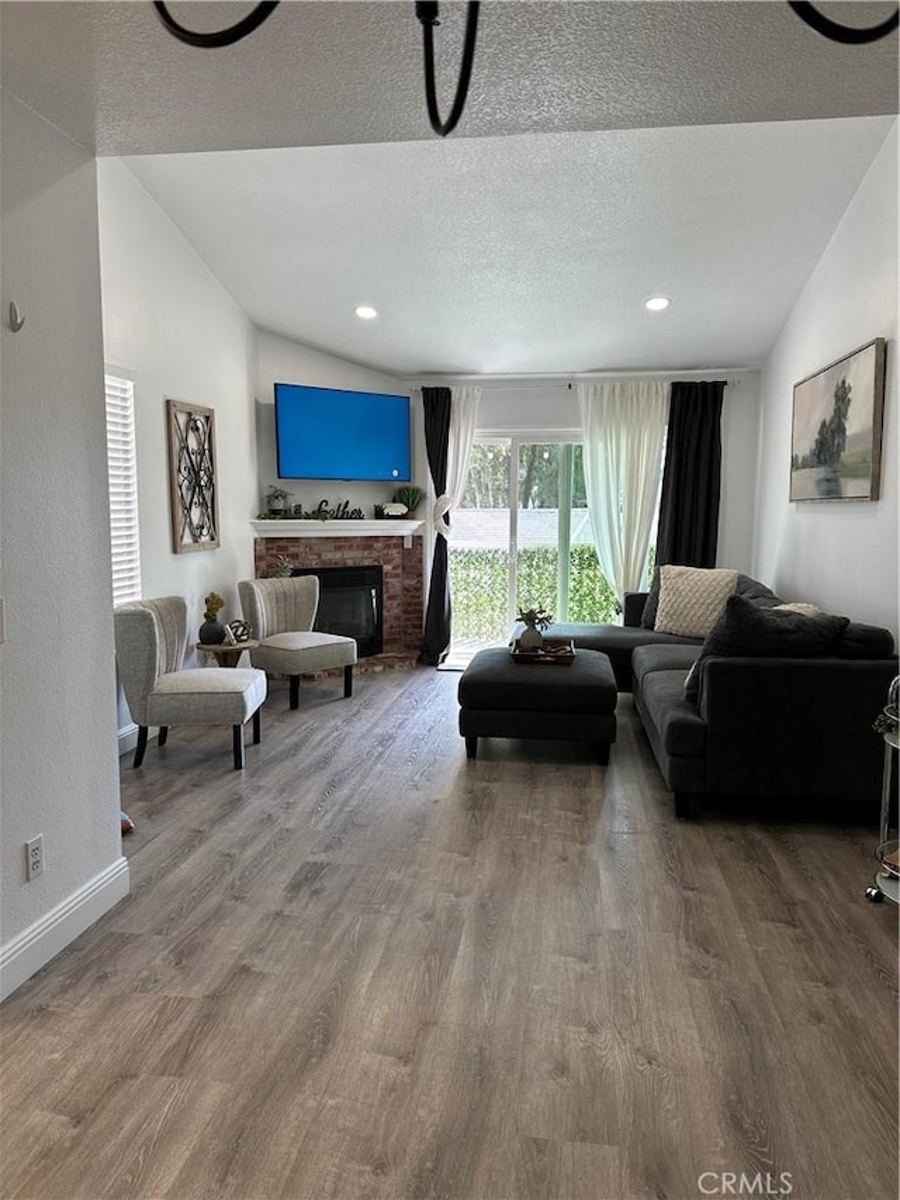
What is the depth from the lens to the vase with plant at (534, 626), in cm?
451.2
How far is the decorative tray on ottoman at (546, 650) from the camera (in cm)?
441.8
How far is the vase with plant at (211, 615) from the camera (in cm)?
484.8
